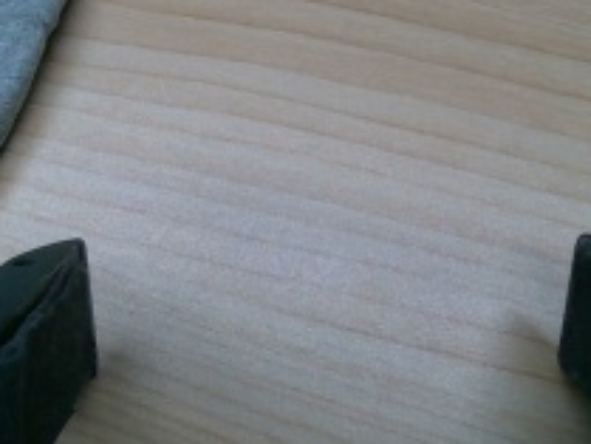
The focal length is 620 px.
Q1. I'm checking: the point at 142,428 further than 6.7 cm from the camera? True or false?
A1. True.

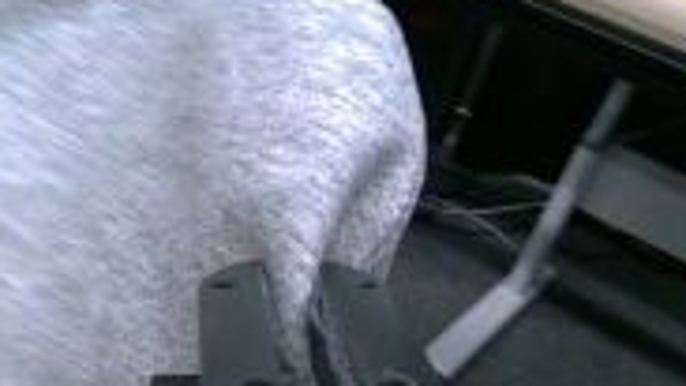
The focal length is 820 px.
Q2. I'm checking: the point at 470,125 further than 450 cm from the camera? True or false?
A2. False.

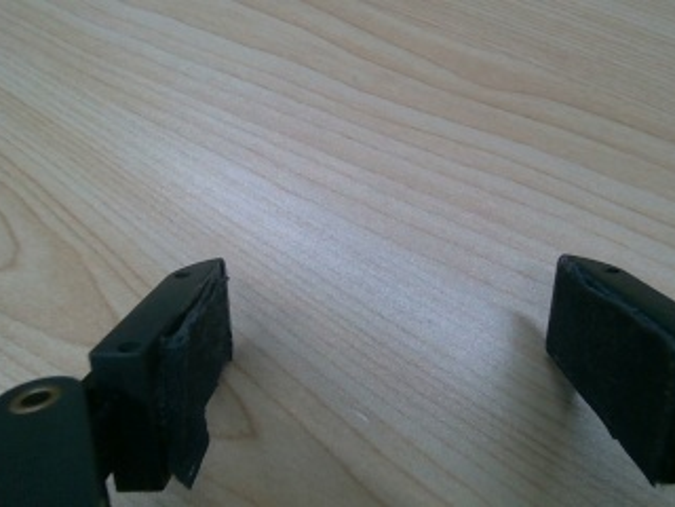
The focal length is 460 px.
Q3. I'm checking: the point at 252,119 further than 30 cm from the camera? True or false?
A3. False.

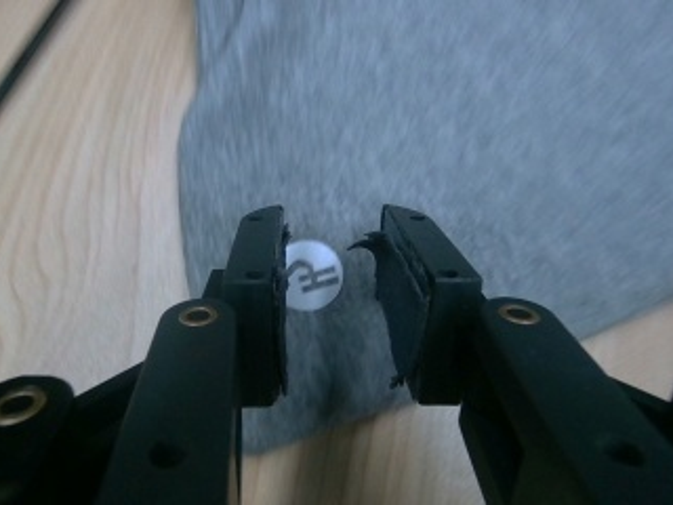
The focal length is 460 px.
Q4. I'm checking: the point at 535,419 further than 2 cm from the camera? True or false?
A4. True.

